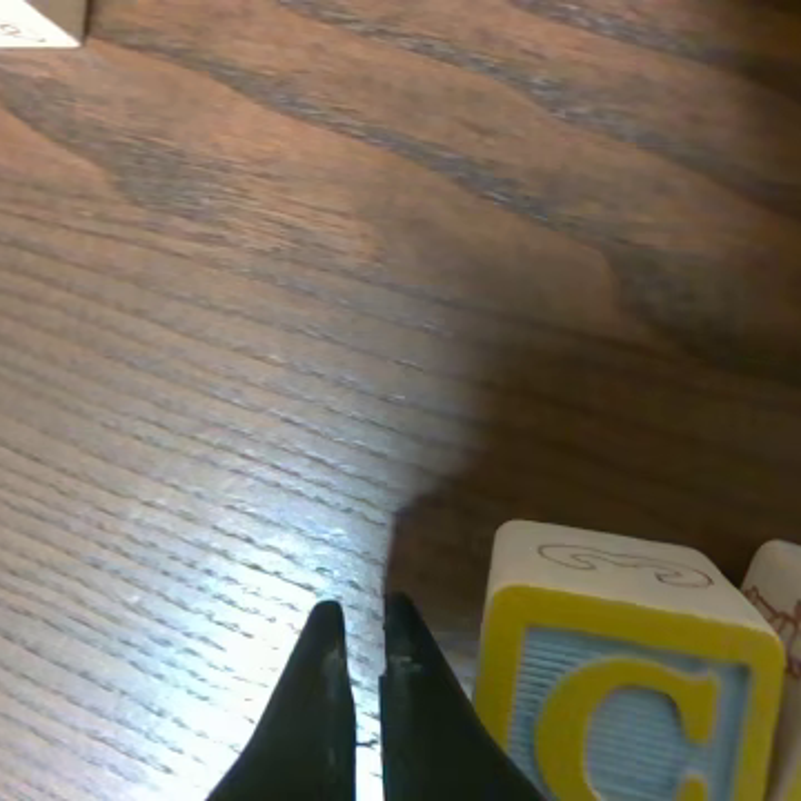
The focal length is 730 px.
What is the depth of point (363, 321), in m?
0.110
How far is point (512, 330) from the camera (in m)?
0.105
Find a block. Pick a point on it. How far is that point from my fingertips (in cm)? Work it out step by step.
Where the fingertips would meet: pixel (343, 662), depth ≈ 9.5 cm
Block: pixel (630, 648), depth ≈ 7.5 cm
Ahead = object depth - fingertip depth = 7.5 - 9.5 = -2.0 cm
Right of the fingertips ≈ 3.0 cm
Down from the fingertips ≈ -0.9 cm
Total distance = √(ahead² + right² + down²) = √((-2.0)² + 3.0² + (-0.9)²) = 3.7 cm
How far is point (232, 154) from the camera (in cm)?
11.4
